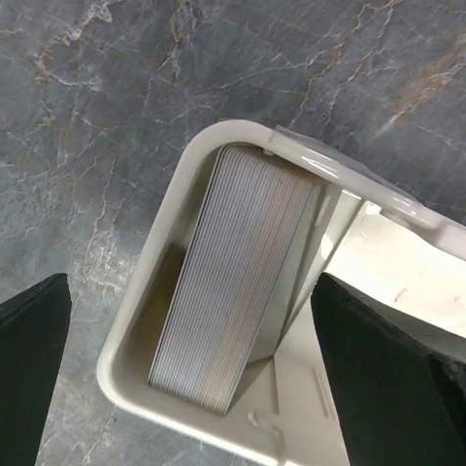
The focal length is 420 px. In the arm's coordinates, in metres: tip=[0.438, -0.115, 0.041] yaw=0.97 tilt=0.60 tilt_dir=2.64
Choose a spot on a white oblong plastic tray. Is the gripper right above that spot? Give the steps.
White oblong plastic tray: pixel (429, 267)
Going straight down, the gripper lands at: (190, 281)
Gap right in the image: about 0.097 m
Gap up in the image: about -0.005 m (measured parallel to the ground, though from here the point appears above the landing spot)
Image right, in the arm's axes = (cos(yaw), sin(yaw)) = (cos(0.97), sin(0.97)) = (0.565, 0.825)
Image up, in the arm's axes = (-sin(yaw), cos(yaw)) = (-0.825, 0.565)
Move = gap right * image right + gap up * image up = 0.097 * (0.565, 0.825) + (-0.005) * (-0.825, 0.565) = (0.059, 0.077) m
New position = tip + move = (0.438, -0.115) + (0.059, 0.077) = (0.497, -0.038) m
Distance to move = sqrt(0.059^2 + 0.077^2) = 0.097 m
Lined up (within 0.02 m)? 0.097 >= 0.02, so no
